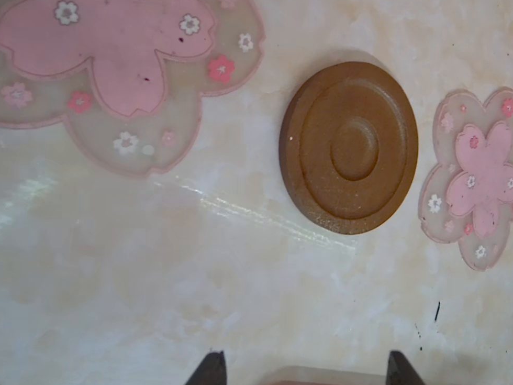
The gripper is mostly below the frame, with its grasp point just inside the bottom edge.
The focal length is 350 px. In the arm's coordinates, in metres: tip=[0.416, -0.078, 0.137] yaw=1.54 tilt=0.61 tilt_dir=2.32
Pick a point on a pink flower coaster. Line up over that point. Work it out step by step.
Pink flower coaster: at (478, 194)
Spot straight below the gripper: (204, 248)
Offset right in the picture ~ 0.239 m
Offset up in the picture ~ 0.017 m
Picture right, in the arm's axes = (cos(yaw), sin(yaw)) = (cos(1.54), sin(1.54)) = (0.031, 1.000)
Picture up, in the arm's axes = (-sin(yaw), cos(yaw)) = (-1.000, 0.031)
Move = offset right * picture right + offset up * picture up = 0.239 * (0.031, 1.000) + 0.017 * (-1.000, 0.031) = (-0.010, 0.240) m
New position = tip + move = (0.416, -0.078) + (-0.010, 0.240) = (0.406, 0.162) m
Length of the move = sqrt((-0.010)**2 + 0.240**2) = 0.240 m
Lined up before moving (within 0.02 m)? 0.240 >= 0.02, so no
